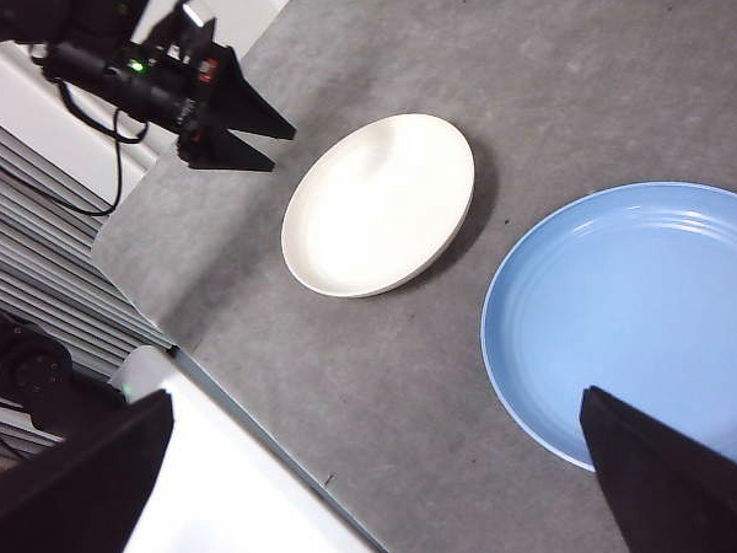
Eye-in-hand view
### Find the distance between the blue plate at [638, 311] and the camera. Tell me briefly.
Looks like 0.359 metres.

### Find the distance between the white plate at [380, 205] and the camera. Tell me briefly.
Looks like 0.528 metres.

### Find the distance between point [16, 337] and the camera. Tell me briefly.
Looks like 0.480 metres.

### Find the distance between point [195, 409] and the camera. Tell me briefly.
Looks like 0.527 metres.

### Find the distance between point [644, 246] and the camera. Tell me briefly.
Looks like 0.377 metres.

